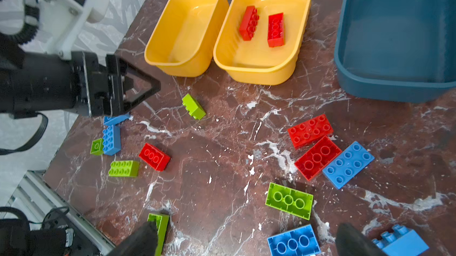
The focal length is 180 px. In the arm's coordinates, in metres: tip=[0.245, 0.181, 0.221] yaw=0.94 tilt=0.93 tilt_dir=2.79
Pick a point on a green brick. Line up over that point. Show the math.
Green brick: pixel (291, 200)
Spot straight below the gripper: (291, 217)
Gap right in the picture: about 0.003 m
Gap up in the picture: about 0.021 m
Picture right, in the arm's axes = (cos(yaw), sin(yaw)) = (cos(0.94), sin(0.94)) = (0.590, 0.808)
Picture up, in the arm's axes = (-sin(yaw), cos(yaw)) = (-0.808, 0.590)
Move = gap right * picture right + gap up * picture up = 0.003 * (0.590, 0.808) + 0.021 * (-0.808, 0.590) = (-0.015, 0.015) m
New position = tip + move = (0.245, 0.181) + (-0.015, 0.015) = (0.230, 0.196) m
Distance to move = sqrt((-0.015)^2 + 0.015^2) = 0.021 m
Lined up before the move (within 0.02 m)? 0.021 >= 0.02, so no
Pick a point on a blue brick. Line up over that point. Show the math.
Blue brick: pixel (294, 244)
Spot straight below the gripper: (291, 217)
Gap right in the picture: about 0.002 m
Gap up in the picture: about -0.032 m
Picture right, in the arm's axes = (cos(yaw), sin(yaw)) = (cos(0.94), sin(0.94)) = (0.590, 0.808)
Picture up, in the arm's axes = (-sin(yaw), cos(yaw)) = (-0.808, 0.590)
Move = gap right * picture right + gap up * picture up = 0.002 * (0.590, 0.808) + (-0.032) * (-0.808, 0.590) = (0.027, -0.017) m
New position = tip + move = (0.245, 0.181) + (0.027, -0.017) = (0.272, 0.164) m
Distance to move = sqrt(0.027^2 + (-0.017)^2) = 0.032 m
Lined up before the move (within 0.02 m)? 0.032 >= 0.02, so no
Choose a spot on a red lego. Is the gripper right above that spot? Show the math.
Red lego: pixel (325, 151)
Spot straight below the gripper: (291, 217)
Gap right in the picture: about 0.062 m
Gap up in the picture: about 0.086 m
Picture right, in the arm's axes = (cos(yaw), sin(yaw)) = (cos(0.94), sin(0.94)) = (0.590, 0.808)
Picture up, in the arm's axes = (-sin(yaw), cos(yaw)) = (-0.808, 0.590)
Move = gap right * picture right + gap up * picture up = 0.062 * (0.590, 0.808) + 0.086 * (-0.808, 0.590) = (-0.033, 0.101) m
New position = tip + move = (0.245, 0.181) + (-0.033, 0.101) = (0.212, 0.282) m
Distance to move = sqrt((-0.033)^2 + 0.101^2) = 0.106 m
Lined up (within 0.02 m)? 0.106 >= 0.02, so no
